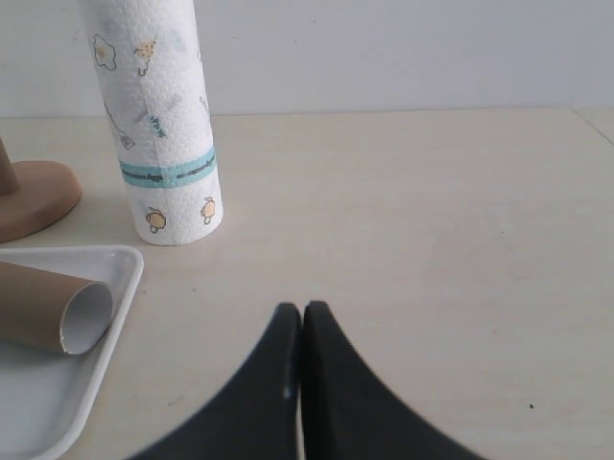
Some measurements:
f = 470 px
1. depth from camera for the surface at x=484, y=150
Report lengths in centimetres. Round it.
approx. 56 centimetres
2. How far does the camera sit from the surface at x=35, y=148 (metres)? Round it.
approx. 0.60 metres
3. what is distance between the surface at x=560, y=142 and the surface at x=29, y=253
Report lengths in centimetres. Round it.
approx. 58 centimetres
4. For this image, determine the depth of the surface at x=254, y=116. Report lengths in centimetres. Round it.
approx. 66 centimetres
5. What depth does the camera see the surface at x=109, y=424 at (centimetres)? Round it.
approx. 29 centimetres
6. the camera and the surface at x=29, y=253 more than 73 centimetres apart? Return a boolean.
false
